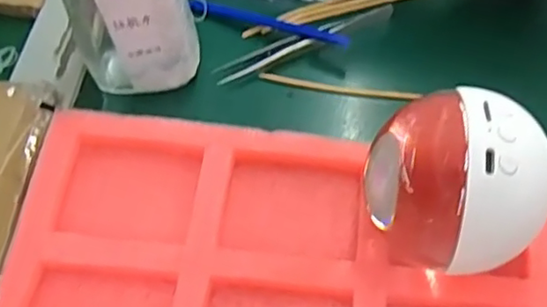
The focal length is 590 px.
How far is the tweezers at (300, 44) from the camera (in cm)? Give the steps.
Opposite edges: (215, 77), (390, 6)
Real size across the line of sight ≈ 11.4 cm
Apparent size = √((390 - 215)² + (77 - 6)²) = 189 px
Distance from the camera = focal length · real size / apparent size = 590 · 11.4 / 189 = 35.6 cm
